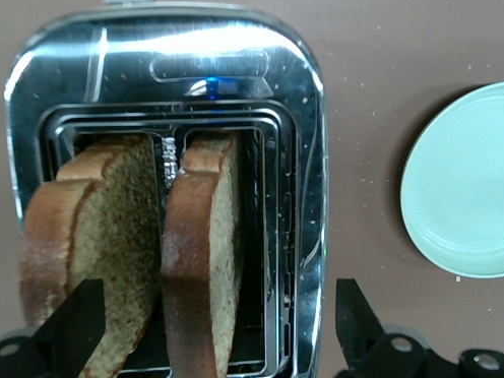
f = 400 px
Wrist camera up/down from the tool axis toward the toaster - up
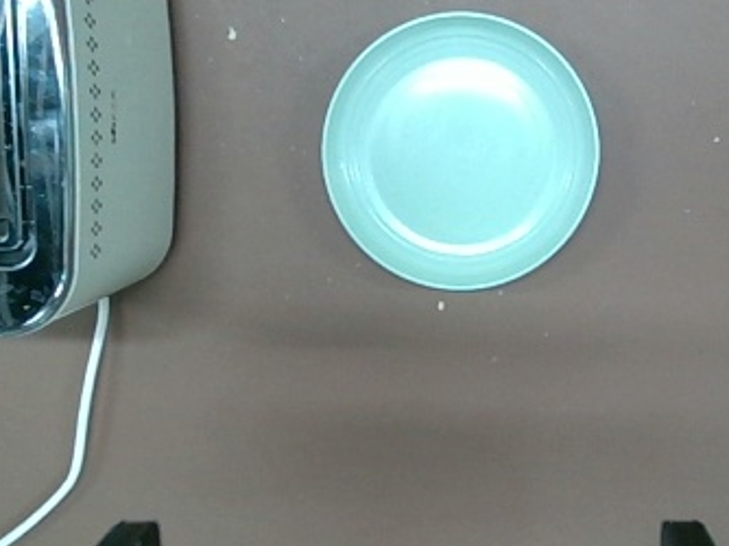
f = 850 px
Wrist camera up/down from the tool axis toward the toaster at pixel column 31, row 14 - up
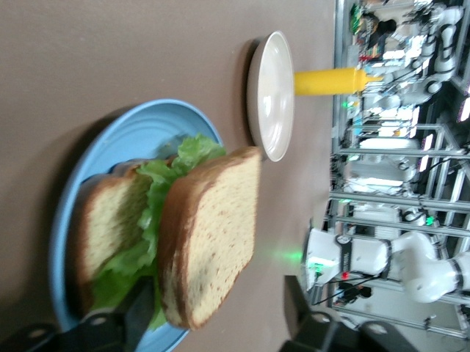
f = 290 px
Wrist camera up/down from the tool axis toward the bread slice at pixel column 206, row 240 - up
